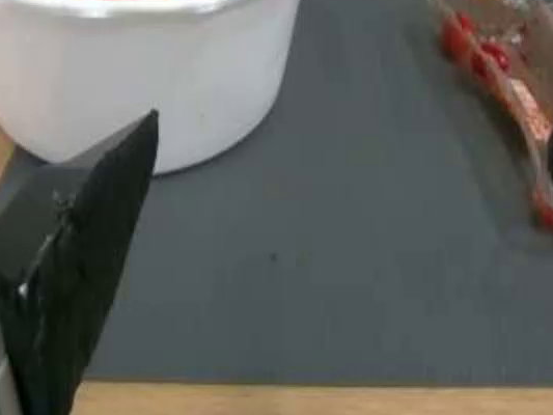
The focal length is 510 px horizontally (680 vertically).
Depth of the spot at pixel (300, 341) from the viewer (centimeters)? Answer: 23.3 cm.
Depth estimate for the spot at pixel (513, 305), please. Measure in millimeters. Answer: 252 mm.
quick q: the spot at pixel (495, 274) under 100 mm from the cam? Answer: Nope.
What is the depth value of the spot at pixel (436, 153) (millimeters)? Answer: 317 mm.
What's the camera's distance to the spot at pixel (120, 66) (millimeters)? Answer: 227 mm.
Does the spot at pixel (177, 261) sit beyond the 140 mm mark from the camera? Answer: Yep.
